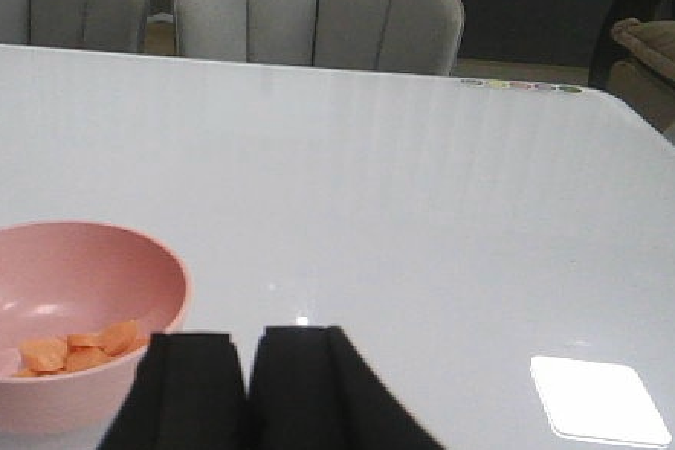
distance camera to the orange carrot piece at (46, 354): 37 cm
